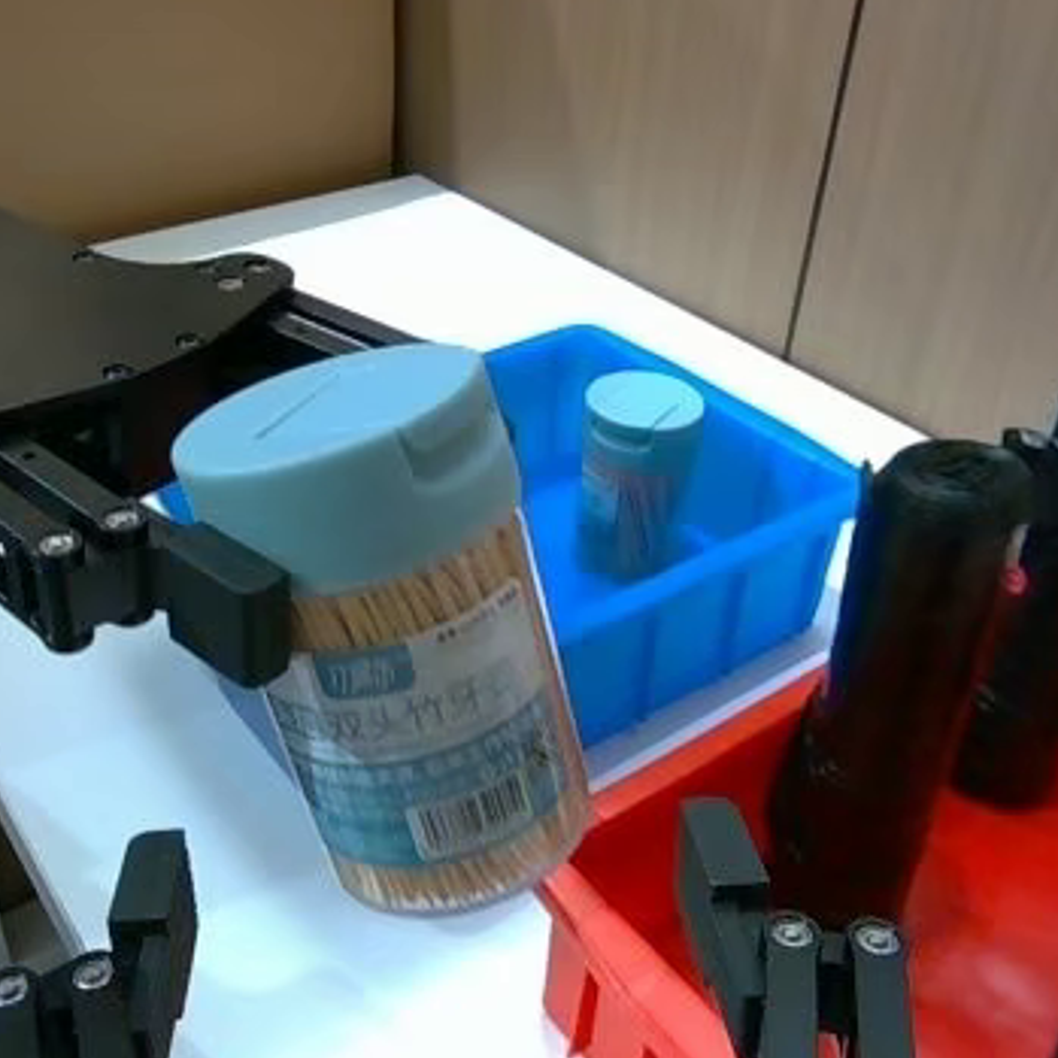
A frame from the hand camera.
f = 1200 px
Prompt: Exceeds 7 centimetres in width: the jar at x=398, y=629? Return a boolean.
Response: False

Prompt: From the image, estimate how long the jar at x=398, y=629 really is. Answer in cm.
Response: 8.7 centimetres.

Prompt: What's the distance to the jar at x=398, y=629 from the camera position in cm?
Response: 16.6 centimetres.

